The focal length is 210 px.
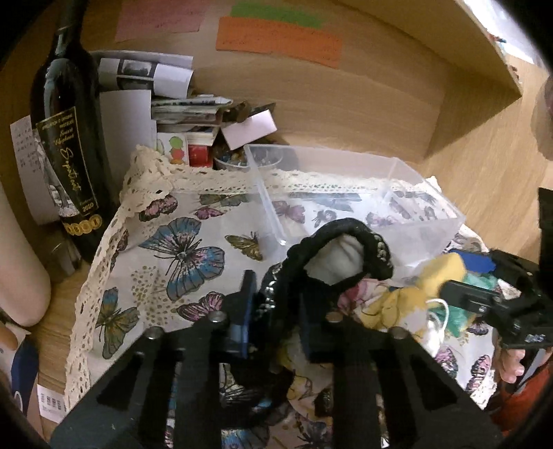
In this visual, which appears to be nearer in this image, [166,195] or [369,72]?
[166,195]

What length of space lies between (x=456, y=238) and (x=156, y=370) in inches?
17.37

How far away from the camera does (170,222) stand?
0.206m

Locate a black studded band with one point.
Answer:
(345, 231)

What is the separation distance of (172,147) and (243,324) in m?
0.217

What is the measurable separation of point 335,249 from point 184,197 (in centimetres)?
21.1

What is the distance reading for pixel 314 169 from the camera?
304 mm

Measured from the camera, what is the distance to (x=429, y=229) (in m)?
0.176

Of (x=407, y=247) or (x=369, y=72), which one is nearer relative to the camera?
(x=407, y=247)

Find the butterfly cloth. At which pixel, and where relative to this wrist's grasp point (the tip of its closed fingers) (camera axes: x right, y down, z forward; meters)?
(179, 248), offset (-0.094, -0.010, 0.061)

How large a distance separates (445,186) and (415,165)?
0.342ft

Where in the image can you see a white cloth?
[338, 259]

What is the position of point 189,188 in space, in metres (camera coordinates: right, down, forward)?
(-0.105, -0.043, 0.243)

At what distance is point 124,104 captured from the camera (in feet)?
0.507

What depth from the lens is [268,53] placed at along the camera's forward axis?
0.255 metres

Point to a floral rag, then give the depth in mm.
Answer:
(380, 307), 96 mm

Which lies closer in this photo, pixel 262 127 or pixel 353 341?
pixel 353 341

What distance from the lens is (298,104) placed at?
32.6 centimetres

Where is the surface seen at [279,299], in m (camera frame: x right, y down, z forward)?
(0.002, 0.033, 0.088)

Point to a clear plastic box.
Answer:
(345,159)

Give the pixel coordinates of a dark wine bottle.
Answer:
(69, 137)

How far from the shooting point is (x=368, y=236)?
4.45 inches

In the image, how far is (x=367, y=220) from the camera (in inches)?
11.09
